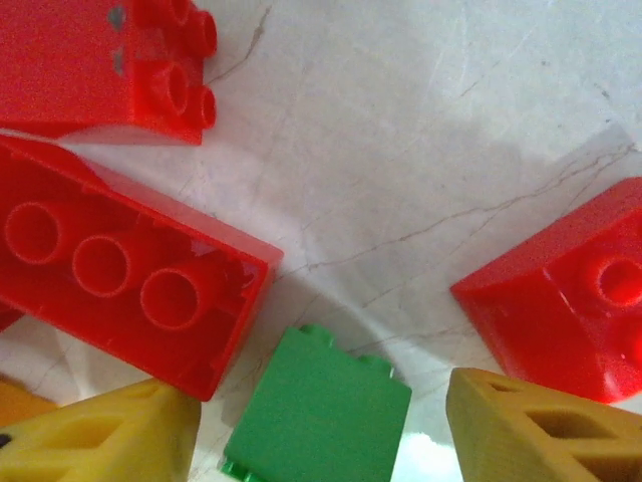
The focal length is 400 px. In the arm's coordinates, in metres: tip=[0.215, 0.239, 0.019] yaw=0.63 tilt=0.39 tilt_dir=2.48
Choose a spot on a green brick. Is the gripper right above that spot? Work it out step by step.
Green brick: at (316, 412)
Spot straight below the gripper: (322, 391)
Offset right in the image ~ -0.001 m
Offset up in the image ~ -0.002 m
Image right, in the arm's axes = (cos(yaw), sin(yaw)) = (cos(0.63), sin(0.63)) = (0.808, 0.589)
Image up, in the arm's axes = (-sin(yaw), cos(yaw)) = (-0.589, 0.808)
Move = offset right * image right + offset up * image up = -0.001 * (0.808, 0.589) + (-0.002) * (-0.589, 0.808) = (0.000, -0.002) m
Goal = tip + move = (0.215, 0.239) + (0.000, -0.002) = (0.215, 0.237) m
Length of the move = sqrt(0.000**2 + (-0.002)**2) = 0.002 m
Lined up (within 0.02 m)? 0.002 < 0.02, so yes
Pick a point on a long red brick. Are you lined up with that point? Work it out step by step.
Long red brick: at (131, 291)
Spot straight below the gripper: (322, 391)
Offset right in the image ~ -0.041 m
Offset up in the image ~ 0.026 m
Image right, in the arm's axes = (cos(yaw), sin(yaw)) = (cos(0.63), sin(0.63)) = (0.808, 0.589)
Image up, in the arm's axes = (-sin(yaw), cos(yaw)) = (-0.589, 0.808)
Move = offset right * image right + offset up * image up = -0.041 * (0.808, 0.589) + 0.026 * (-0.589, 0.808) = (-0.048, -0.003) m
Goal = tip + move = (0.215, 0.239) + (-0.048, -0.003) = (0.167, 0.236) m
Length of the move = sqrt((-0.048)**2 + (-0.003)**2) = 0.048 m
Lined up (within 0.02 m)? 0.048 >= 0.02, so no
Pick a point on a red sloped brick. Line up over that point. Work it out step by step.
Red sloped brick: at (562, 291)
Spot straight below the gripper: (322, 391)
Offset right in the image ~ 0.047 m
Offset up in the image ~ 0.027 m
Image right, in the arm's axes = (cos(yaw), sin(yaw)) = (cos(0.63), sin(0.63)) = (0.808, 0.589)
Image up, in the arm's axes = (-sin(yaw), cos(yaw)) = (-0.589, 0.808)
Move = offset right * image right + offset up * image up = 0.047 * (0.808, 0.589) + 0.027 * (-0.589, 0.808) = (0.022, 0.049) m
Goal = tip + move = (0.215, 0.239) + (0.022, 0.049) = (0.237, 0.288) m
Length of the move = sqrt(0.022**2 + 0.049**2) = 0.054 m
Lined up before the move (within 0.02 m)? 0.054 >= 0.02, so no
